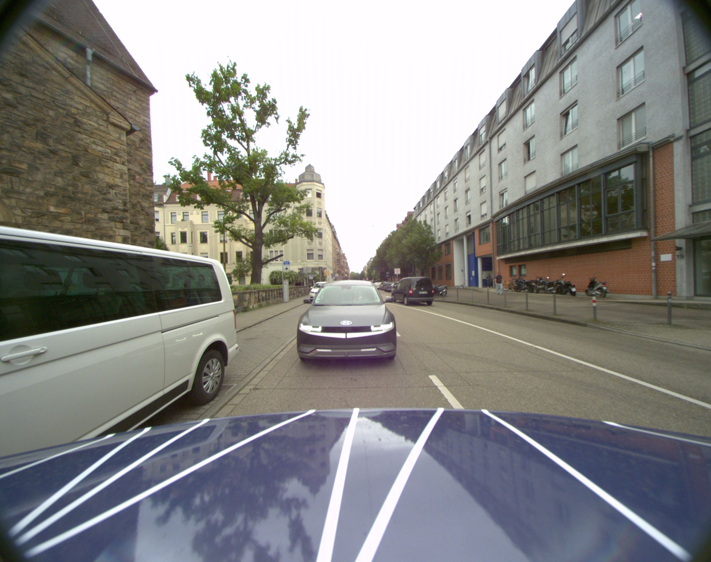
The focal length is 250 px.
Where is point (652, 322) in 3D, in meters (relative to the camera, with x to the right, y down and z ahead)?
(9.47, 1.23, 7.98)

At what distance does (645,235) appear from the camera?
12.1 metres

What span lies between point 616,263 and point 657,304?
158 inches

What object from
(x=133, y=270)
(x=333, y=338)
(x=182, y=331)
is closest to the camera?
(x=133, y=270)

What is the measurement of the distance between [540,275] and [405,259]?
2724 centimetres

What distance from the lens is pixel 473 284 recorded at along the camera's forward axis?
31356mm

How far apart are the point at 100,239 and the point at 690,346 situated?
16.0 meters

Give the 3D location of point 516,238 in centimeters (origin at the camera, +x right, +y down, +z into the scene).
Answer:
(1312, -369, 2051)

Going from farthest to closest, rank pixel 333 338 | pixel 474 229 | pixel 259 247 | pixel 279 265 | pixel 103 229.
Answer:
1. pixel 279 265
2. pixel 474 229
3. pixel 259 247
4. pixel 103 229
5. pixel 333 338

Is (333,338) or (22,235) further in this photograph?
(22,235)

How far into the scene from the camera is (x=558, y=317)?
9793mm

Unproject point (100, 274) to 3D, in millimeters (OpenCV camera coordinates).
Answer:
(-2090, -74, 2034)

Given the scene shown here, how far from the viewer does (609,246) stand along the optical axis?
13963 millimetres

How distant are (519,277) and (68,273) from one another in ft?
84.4

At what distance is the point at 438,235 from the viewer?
4232cm

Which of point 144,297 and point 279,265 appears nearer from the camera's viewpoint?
point 144,297

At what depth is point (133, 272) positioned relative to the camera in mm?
2377

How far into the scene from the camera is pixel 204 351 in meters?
3.17

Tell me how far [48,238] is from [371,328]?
910 cm

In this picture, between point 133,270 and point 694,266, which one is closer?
point 133,270

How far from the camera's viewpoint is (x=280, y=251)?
43.0 m

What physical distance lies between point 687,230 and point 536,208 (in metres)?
9.79

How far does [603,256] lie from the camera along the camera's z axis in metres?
14.3
